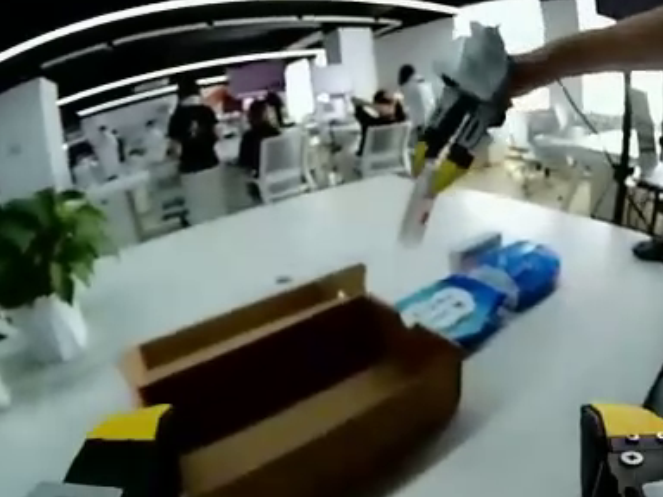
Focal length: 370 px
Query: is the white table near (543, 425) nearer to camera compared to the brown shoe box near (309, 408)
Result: yes
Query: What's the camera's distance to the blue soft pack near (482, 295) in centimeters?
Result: 46.9 cm
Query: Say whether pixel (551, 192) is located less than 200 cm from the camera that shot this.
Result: no
